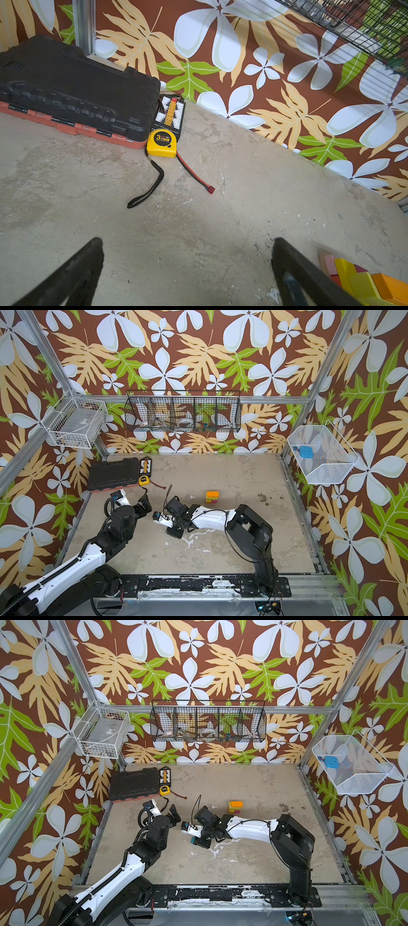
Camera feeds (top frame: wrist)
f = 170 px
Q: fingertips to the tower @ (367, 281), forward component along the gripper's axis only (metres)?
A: The tower @ (367, 281) is 0.081 m ahead.
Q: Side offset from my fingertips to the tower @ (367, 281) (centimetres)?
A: Estimate: 26.9 cm right.
